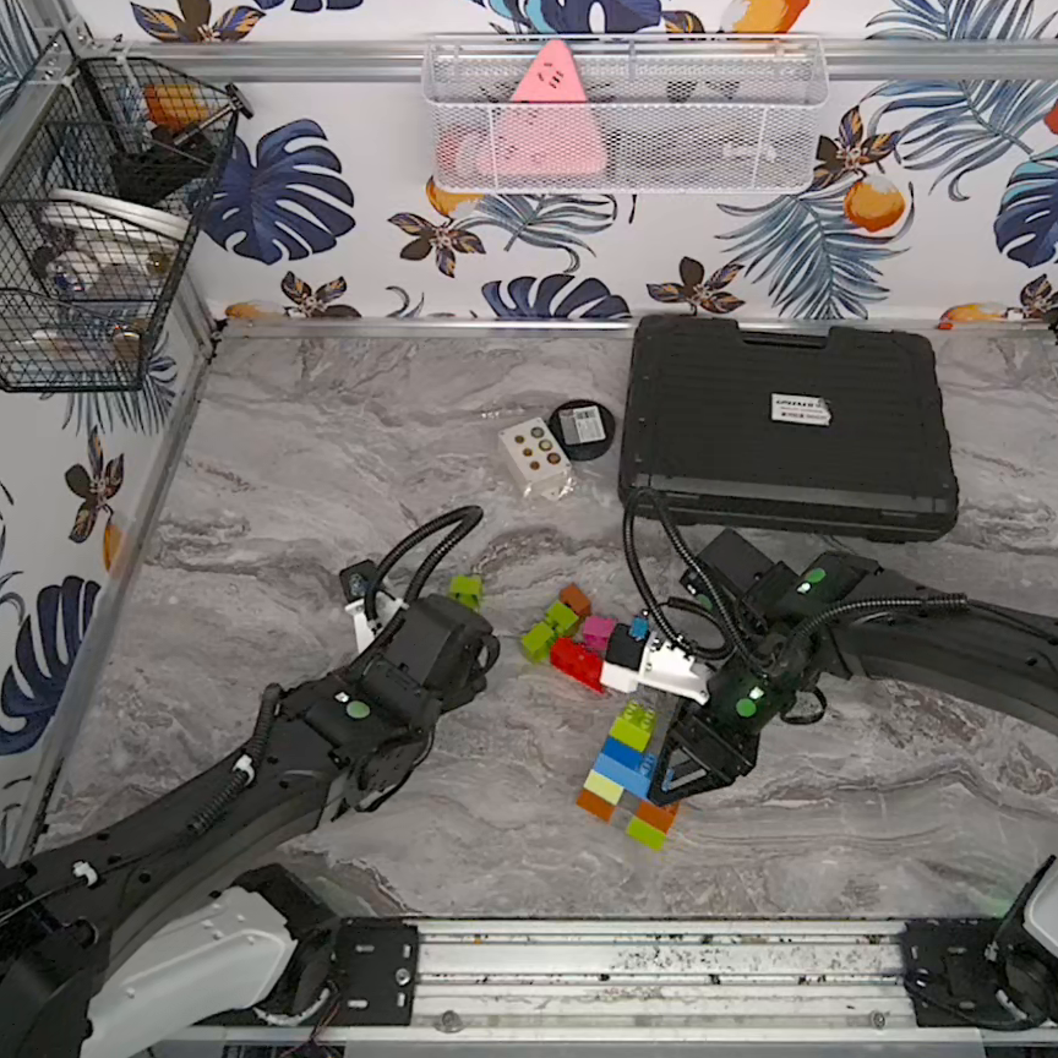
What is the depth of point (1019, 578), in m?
1.006
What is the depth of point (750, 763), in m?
0.709
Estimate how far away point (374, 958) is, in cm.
76.7
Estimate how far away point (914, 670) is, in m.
0.582
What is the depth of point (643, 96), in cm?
105.0
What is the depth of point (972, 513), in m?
1.056
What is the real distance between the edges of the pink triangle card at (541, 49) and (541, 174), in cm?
12.0
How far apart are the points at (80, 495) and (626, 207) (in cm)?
71.4
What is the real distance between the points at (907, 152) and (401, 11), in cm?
59.1
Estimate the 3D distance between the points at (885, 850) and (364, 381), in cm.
80.1
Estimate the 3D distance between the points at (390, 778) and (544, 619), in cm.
33.1
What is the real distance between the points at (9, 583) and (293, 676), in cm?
27.8
